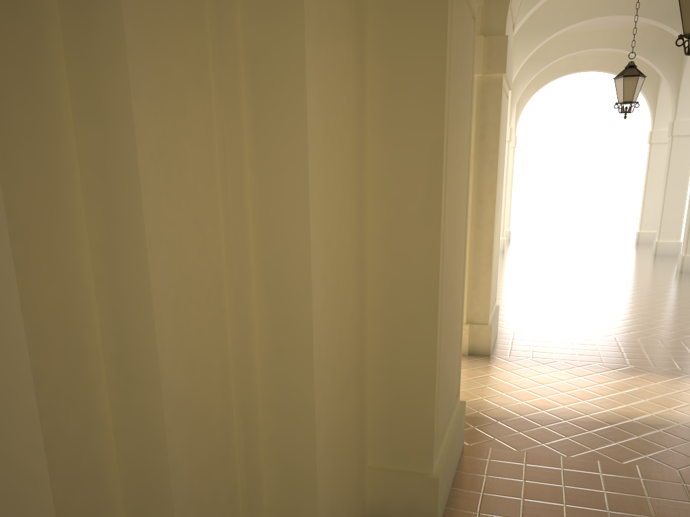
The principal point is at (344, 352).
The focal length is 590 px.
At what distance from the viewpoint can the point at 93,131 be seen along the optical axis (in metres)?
2.08

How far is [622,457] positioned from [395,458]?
2337mm

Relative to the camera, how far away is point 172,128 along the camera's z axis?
2234mm

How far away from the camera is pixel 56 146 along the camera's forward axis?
2.03 metres

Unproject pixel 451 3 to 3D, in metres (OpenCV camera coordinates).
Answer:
(0.59, -1.94, 3.27)

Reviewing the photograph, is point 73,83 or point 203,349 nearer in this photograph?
point 73,83

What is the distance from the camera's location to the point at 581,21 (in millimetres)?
14468

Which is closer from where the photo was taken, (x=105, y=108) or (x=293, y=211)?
(x=105, y=108)

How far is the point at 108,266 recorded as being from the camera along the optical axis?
2213mm

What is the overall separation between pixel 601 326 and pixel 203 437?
8.63 m

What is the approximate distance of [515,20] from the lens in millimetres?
8021

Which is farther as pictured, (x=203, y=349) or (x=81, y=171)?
(x=203, y=349)

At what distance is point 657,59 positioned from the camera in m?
17.4

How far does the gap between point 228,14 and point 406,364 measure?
7.22 ft

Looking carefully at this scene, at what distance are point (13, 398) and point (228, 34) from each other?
1.70 meters

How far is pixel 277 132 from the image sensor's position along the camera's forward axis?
266 cm

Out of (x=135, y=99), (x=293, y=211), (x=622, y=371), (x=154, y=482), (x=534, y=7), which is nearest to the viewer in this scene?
(x=135, y=99)

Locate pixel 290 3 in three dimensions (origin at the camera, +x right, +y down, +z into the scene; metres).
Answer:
(-0.23, -1.47, 2.49)

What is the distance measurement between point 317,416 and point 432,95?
1.92 metres

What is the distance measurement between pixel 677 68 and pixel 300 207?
63.1 ft

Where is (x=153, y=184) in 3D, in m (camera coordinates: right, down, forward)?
(-0.70, -0.61, 2.15)

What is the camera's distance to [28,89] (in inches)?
75.0

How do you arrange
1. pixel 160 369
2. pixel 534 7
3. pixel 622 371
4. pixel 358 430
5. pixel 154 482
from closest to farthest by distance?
1. pixel 160 369
2. pixel 154 482
3. pixel 358 430
4. pixel 622 371
5. pixel 534 7
